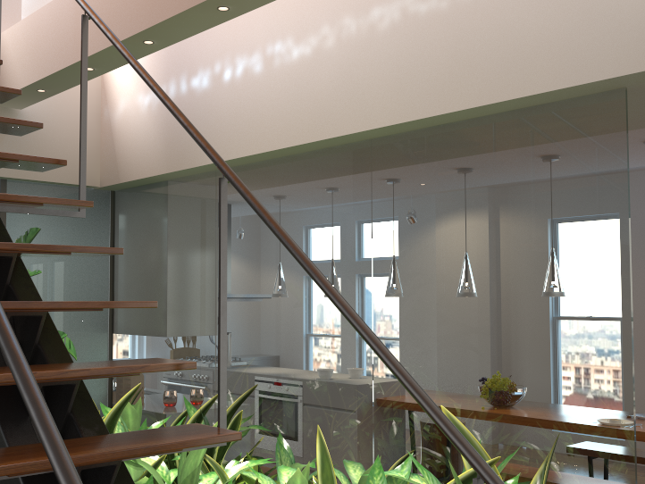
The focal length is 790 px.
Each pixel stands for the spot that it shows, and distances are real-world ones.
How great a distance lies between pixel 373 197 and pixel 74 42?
5.61 ft

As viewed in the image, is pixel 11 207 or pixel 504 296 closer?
pixel 11 207

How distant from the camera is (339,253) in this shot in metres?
3.81

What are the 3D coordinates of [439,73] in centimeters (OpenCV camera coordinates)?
(47, -68, 325)

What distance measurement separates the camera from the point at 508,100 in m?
3.02

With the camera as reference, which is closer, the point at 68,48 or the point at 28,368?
the point at 28,368

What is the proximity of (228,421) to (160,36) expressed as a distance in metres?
1.87

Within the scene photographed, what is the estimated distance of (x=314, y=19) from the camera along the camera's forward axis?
150 inches

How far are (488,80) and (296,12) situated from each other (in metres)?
1.23

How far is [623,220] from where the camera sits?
2.84 metres

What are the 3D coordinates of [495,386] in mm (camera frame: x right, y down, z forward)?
(682, 571, 3168)

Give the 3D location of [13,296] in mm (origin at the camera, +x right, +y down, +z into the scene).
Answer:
(-895, 157, 2252)

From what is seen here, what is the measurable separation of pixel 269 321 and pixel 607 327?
183 cm

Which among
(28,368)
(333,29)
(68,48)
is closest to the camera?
(28,368)

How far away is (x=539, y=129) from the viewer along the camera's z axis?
3087 mm

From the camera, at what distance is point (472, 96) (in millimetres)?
3137

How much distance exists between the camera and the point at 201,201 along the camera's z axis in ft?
15.3

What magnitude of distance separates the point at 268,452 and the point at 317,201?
134 cm

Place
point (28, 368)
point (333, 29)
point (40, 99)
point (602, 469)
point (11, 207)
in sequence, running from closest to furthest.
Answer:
point (28, 368) < point (11, 207) < point (602, 469) < point (333, 29) < point (40, 99)

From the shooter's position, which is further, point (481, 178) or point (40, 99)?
point (40, 99)

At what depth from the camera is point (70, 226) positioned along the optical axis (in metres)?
5.17

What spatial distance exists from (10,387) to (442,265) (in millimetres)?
1946

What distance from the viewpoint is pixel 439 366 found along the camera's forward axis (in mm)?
3367
